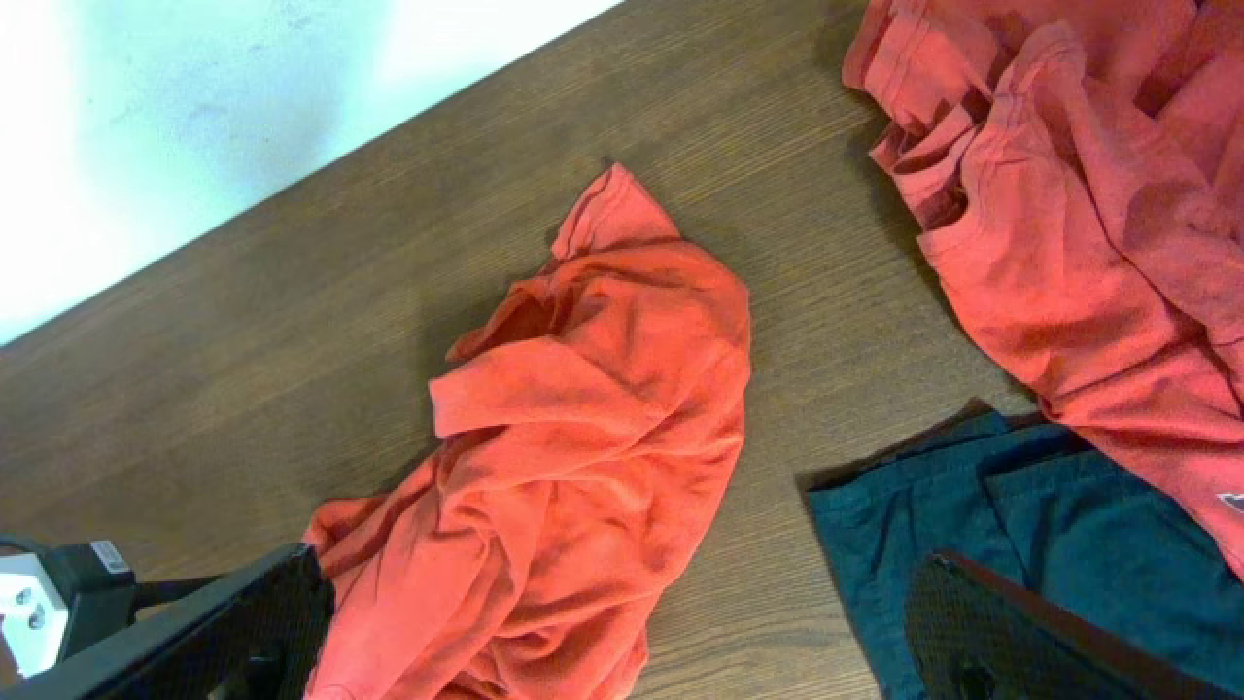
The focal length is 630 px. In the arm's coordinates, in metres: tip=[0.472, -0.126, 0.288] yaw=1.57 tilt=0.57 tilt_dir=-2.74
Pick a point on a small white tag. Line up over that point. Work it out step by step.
Small white tag: pixel (109, 557)
Going straight down, the gripper lands at: (739, 453)
Error right in the image ≈ -0.294 m
Error up in the image ≈ -0.048 m
Image right, in the arm's axes = (cos(yaw), sin(yaw)) = (cos(1.57), sin(1.57)) = (0.001, 1.000)
Image up, in the arm's axes = (-sin(yaw), cos(yaw)) = (-1.000, 0.001)
Move = error right × image right + error up × image up = -0.294 × (0.001, 1.000) + (-0.048) × (-1.000, 0.001) = (0.048, -0.294) m
Goal = tip + move = (0.472, -0.126) + (0.048, -0.294) = (0.520, -0.420) m
Length of the move = √(0.048² + (-0.294)²) = 0.298 m
Lined up already (within 0.02 m)? 0.298 ≥ 0.02, so no
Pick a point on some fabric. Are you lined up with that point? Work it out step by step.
Fabric: pixel (502, 566)
Going straight down, the gripper lands at: (739, 453)
Error right in the image ≈ -0.134 m
Error up in the image ≈ -0.067 m
Image right, in the arm's axes = (cos(yaw), sin(yaw)) = (cos(1.57), sin(1.57)) = (0.001, 1.000)
Image up, in the arm's axes = (-sin(yaw), cos(yaw)) = (-1.000, 0.001)
Move = error right × image right + error up × image up = -0.134 × (0.001, 1.000) + (-0.067) × (-1.000, 0.001) = (0.067, -0.134) m
Goal = tip + move = (0.472, -0.126) + (0.067, -0.134) = (0.539, -0.260) m
Length of the move = √(0.067² + (-0.134)²) = 0.150 m
Lined up (within 0.02 m)? 0.150 ≥ 0.02, so no
